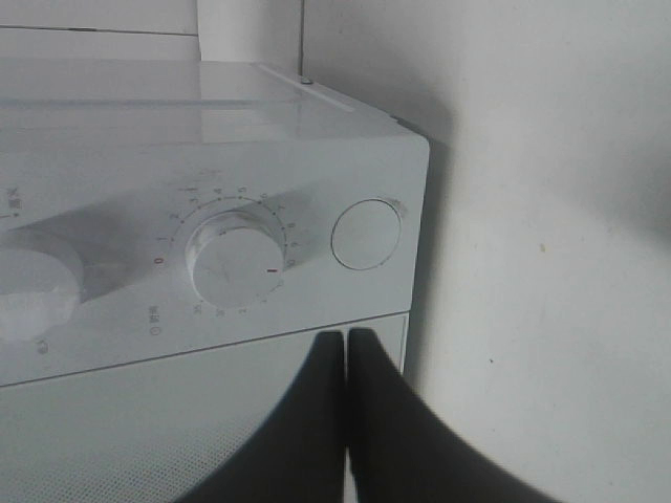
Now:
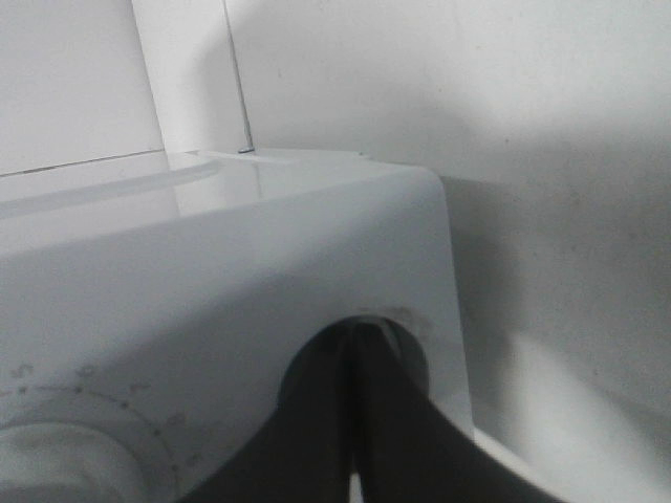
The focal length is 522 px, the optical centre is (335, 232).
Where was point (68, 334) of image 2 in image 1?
[261, 179]
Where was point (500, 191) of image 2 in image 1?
[457, 154]
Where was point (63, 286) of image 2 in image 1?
[263, 159]
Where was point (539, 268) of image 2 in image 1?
[464, 196]
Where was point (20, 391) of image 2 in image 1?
[239, 198]
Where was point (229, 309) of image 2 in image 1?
[322, 183]
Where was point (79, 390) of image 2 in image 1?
[259, 203]
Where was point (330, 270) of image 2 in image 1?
[368, 176]
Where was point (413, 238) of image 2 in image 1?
[409, 169]
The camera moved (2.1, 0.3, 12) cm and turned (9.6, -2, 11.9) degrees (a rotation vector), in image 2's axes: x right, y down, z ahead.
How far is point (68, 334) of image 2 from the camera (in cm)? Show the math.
Same point in image 1: (261, 179)
Lens distortion: small
Without the rotation = (261, 179) rotated by (-9.6, 2, -11.9) degrees = (279, 281)
Parallax in x = 279 - 68 = 211 px
Pixels from centre = 279 - 335 = -56 px
Depth = (focal length × move right - pixels from centre × move ahead) / parallax = (522 × 2.1 - (-56) × 12) / 211 = (1096.2 - (-672)) / 211 = 1768.2 / 211 = 8.4 cm
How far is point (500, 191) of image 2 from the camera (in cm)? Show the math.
Same point in image 1: (457, 154)
Lens distortion: small
Without the rotation = (457, 154) rotated by (-9.6, 2, -11.9) degrees = (465, 216)
Parallax in x = 465 - 500 = -35 px
Pixels from centre = 465 - 335 = 130 px
Depth = (focal length × move right - pixels from centre × move ahead) / parallax = (522 × 2.1 - 130 × 12) / (-35) = (1096.2 - 1560) / (-35) = -463.8 / (-35) = 13.3 cm
